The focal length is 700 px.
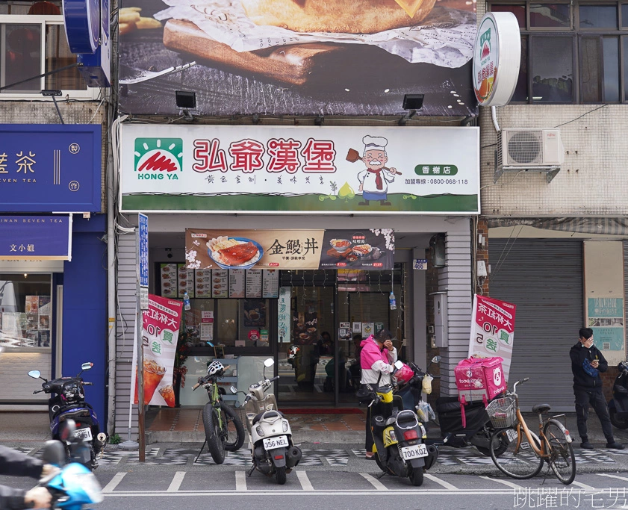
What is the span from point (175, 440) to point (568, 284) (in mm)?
8423

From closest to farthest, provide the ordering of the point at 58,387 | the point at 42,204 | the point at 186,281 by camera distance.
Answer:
the point at 58,387
the point at 42,204
the point at 186,281

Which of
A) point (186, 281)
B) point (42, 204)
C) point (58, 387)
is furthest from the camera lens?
point (186, 281)

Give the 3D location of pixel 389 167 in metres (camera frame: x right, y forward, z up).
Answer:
(1.27, 11.80, 1.47)

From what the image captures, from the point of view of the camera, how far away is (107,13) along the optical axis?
11.1 meters

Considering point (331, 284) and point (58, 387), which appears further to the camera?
point (331, 284)

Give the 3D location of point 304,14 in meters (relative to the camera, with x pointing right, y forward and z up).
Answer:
(-0.16, 11.78, 4.04)

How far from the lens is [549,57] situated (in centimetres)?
1259

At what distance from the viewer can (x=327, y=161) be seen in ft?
38.6

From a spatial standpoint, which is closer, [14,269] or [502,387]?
[502,387]

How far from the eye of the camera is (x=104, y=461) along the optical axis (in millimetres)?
10164

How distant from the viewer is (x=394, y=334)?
48.9 ft

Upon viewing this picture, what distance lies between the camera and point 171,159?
38.0 feet

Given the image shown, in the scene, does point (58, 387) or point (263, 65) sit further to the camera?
point (263, 65)

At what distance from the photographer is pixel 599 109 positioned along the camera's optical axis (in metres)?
12.2

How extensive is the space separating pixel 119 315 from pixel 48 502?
7.36m

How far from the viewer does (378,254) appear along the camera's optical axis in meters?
12.0

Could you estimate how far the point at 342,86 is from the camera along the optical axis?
11.8 meters

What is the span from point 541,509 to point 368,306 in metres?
7.73

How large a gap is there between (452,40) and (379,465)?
7124mm

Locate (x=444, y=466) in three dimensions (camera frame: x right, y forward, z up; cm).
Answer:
(186, 997, -300)

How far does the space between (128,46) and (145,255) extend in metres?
3.67

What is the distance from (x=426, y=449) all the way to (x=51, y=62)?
28.9 feet
